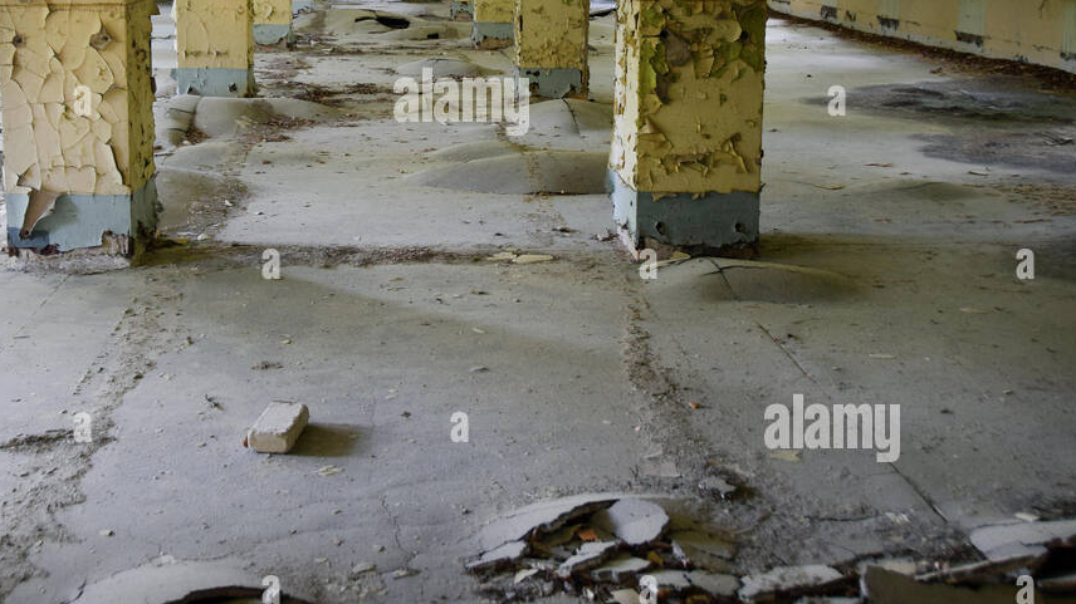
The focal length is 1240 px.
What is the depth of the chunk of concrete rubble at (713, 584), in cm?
297.6
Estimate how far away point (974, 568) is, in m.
3.02
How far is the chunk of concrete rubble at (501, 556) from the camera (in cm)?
307.8
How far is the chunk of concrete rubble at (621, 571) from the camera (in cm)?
303.3
